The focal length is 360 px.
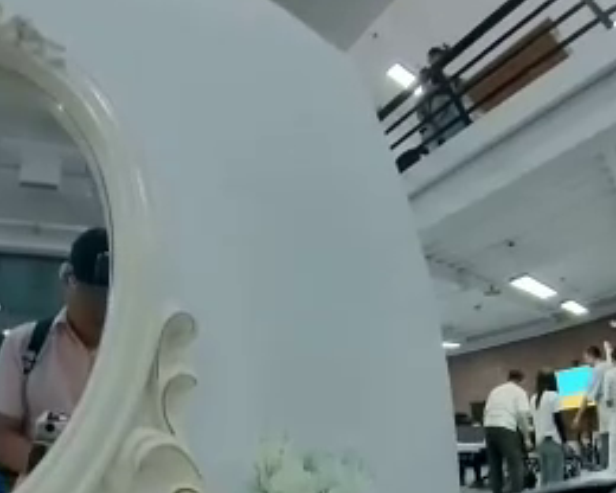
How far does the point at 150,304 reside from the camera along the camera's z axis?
30.3 centimetres

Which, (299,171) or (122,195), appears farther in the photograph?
(299,171)

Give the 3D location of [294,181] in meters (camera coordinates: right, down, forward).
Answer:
(-0.019, -0.106, 0.616)

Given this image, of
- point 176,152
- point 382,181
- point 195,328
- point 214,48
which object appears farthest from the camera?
point 382,181

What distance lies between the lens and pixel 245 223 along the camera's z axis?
49.3 cm

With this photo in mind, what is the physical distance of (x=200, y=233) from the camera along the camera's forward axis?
1.424 feet

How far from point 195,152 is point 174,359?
310 mm

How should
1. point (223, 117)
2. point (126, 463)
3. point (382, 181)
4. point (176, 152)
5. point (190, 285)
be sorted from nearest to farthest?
point (126, 463), point (190, 285), point (176, 152), point (223, 117), point (382, 181)

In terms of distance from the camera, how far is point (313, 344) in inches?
18.88

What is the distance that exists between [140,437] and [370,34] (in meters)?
5.06

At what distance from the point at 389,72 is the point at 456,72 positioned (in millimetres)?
1633

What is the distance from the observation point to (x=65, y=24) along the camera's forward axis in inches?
18.25

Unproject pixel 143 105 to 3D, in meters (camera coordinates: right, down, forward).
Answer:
(-0.215, -0.210, 0.476)

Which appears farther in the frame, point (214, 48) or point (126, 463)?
point (214, 48)

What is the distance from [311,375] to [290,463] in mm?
183

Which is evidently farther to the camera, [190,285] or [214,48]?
[214,48]

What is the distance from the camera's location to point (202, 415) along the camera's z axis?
12.82 inches

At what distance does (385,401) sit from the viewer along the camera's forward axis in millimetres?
536

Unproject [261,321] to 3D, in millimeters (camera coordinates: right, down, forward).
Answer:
(-54, 90, 436)

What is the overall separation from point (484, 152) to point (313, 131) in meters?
2.54

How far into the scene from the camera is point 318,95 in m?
0.84

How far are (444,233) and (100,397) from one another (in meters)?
3.49

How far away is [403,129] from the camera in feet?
12.58
